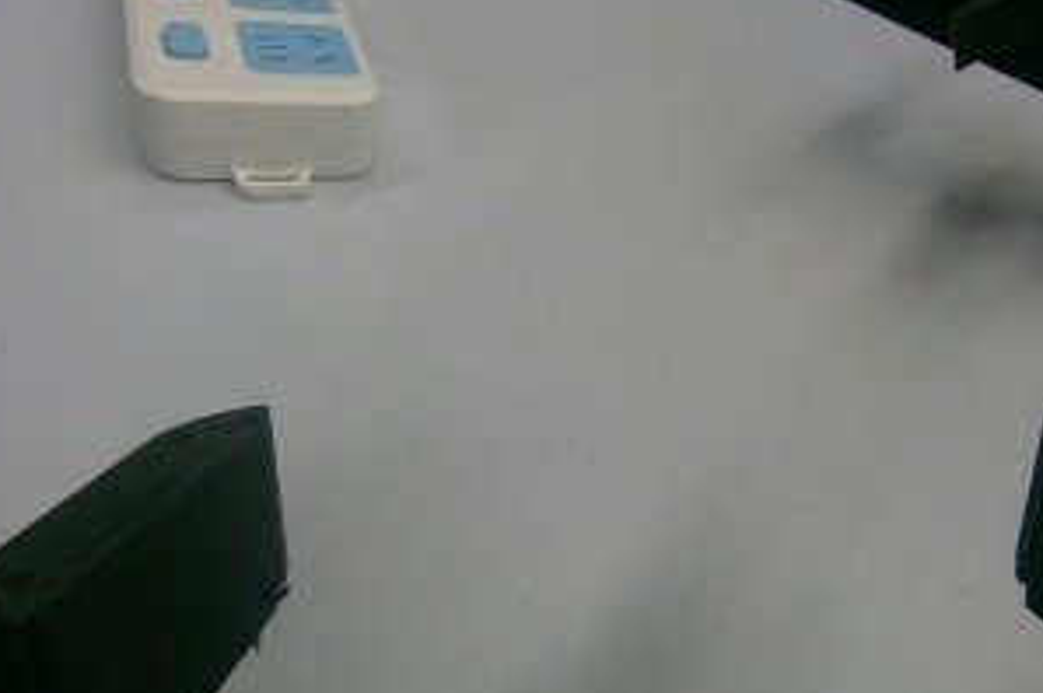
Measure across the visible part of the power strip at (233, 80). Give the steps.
True size ≈ 6.9 cm
Edges: (131, 80), (376, 80)
Apparent size = 376 - 131 = 245 px
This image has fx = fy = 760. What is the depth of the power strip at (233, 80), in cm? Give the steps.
Distance = focal length × true size / apparent size = 760 × 6.9 / 245 = 21.4 cm
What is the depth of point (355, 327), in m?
0.21
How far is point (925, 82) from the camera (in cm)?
45.9
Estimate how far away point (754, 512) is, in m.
0.20
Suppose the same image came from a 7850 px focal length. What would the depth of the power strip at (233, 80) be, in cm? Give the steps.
Distance = focal length × true size / apparent size = 7850 × 6.9 / 245 = 221.1 cm
